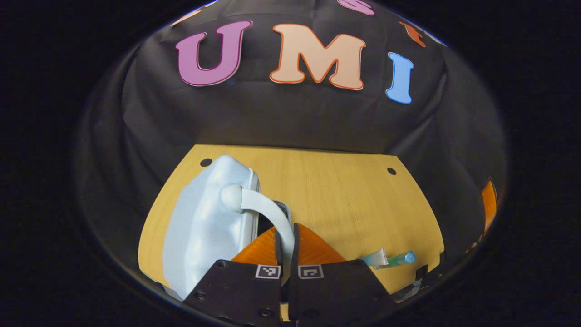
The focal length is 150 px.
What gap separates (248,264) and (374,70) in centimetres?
66.5

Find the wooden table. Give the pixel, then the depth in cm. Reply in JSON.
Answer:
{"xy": [345, 200], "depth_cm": 45.0}

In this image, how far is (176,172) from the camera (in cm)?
47.7

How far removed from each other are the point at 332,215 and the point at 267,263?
37.1cm

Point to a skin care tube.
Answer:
(386, 260)

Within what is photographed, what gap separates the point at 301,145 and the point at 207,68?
0.532 metres

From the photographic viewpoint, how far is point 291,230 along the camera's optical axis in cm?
11.8

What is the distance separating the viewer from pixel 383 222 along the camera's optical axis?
1.230ft

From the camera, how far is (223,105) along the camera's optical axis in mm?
458

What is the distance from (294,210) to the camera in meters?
0.413

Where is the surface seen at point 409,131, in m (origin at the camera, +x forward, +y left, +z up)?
(0.568, -0.652, 0.216)

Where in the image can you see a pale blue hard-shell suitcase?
(204,227)

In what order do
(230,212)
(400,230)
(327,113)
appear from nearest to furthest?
(230,212), (400,230), (327,113)

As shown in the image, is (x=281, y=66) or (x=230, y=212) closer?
(x=230, y=212)

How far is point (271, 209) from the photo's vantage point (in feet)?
0.405

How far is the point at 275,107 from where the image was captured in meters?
0.491

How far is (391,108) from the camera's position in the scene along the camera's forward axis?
1.584ft

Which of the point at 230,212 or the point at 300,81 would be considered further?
the point at 300,81

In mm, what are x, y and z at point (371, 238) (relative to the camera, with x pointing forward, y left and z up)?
(334, -245, -245)

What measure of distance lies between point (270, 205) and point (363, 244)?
36.9cm
